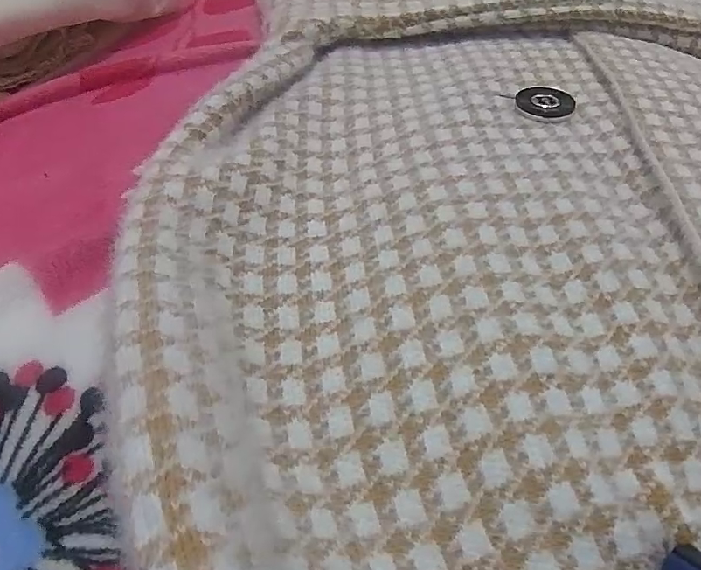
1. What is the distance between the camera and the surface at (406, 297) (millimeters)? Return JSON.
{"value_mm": 194}
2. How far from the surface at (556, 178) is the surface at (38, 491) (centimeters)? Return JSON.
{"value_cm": 20.7}
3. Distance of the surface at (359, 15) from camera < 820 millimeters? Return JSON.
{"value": true}
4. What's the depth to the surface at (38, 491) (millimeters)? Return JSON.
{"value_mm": 162}
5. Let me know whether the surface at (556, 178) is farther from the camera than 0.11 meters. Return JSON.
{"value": true}
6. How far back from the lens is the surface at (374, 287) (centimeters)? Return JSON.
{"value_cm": 20.1}
